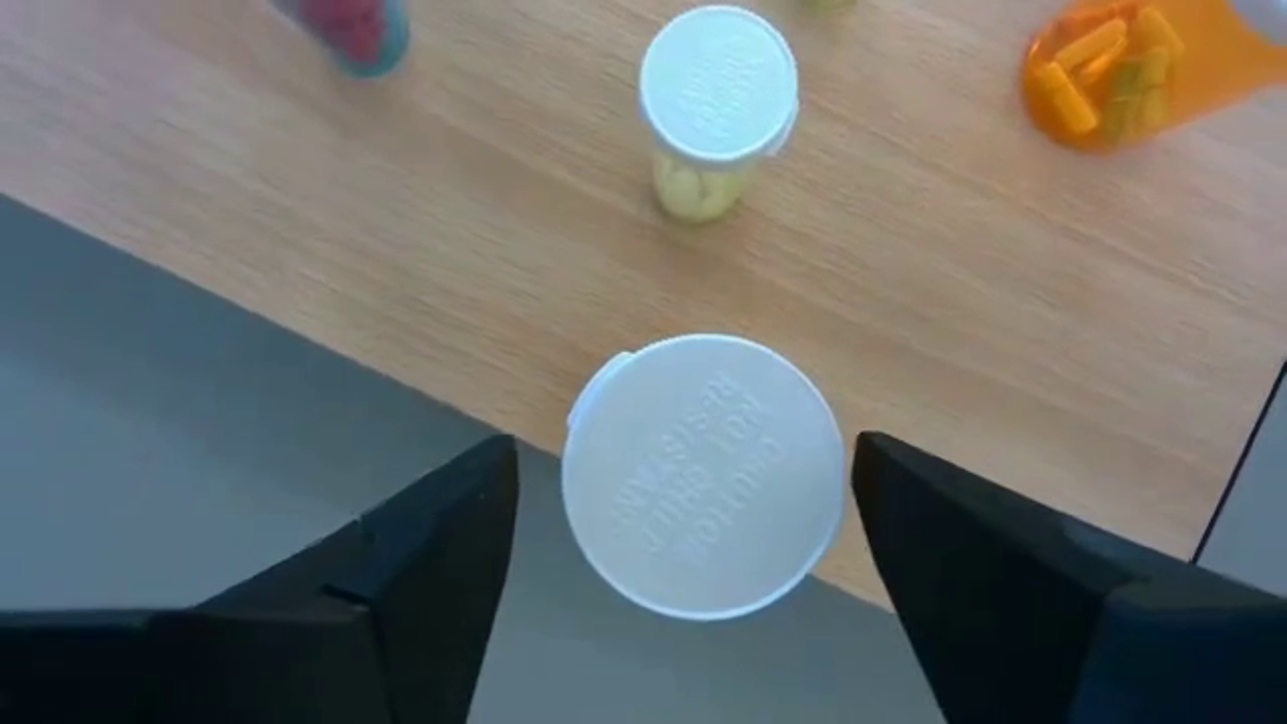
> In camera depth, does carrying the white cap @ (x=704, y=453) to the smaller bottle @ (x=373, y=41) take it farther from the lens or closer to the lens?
Farther.
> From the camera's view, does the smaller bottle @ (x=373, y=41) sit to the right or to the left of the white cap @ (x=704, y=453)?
Left.
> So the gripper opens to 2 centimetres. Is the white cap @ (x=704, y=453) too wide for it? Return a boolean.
True
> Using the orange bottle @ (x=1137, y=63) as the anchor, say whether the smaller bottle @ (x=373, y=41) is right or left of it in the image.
Left.
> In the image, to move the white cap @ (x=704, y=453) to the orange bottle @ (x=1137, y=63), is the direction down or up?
Up.
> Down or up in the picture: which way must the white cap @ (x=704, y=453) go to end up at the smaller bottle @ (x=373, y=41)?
Up.
